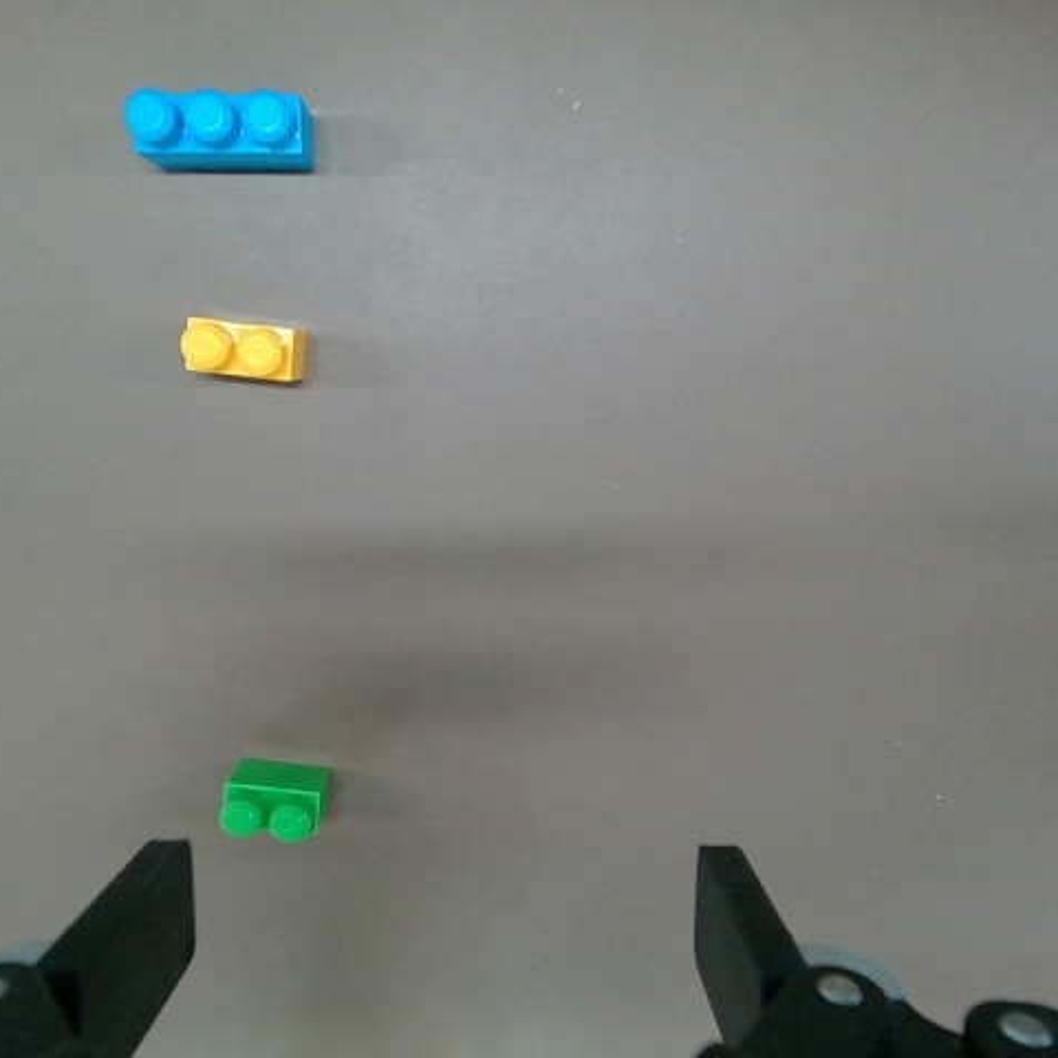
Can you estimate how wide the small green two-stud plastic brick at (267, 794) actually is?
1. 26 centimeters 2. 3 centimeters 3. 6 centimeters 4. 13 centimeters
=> 3
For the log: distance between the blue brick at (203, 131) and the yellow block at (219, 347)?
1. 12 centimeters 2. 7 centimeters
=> 1
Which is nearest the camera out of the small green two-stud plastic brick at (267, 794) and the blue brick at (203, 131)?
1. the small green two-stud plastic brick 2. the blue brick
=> 2
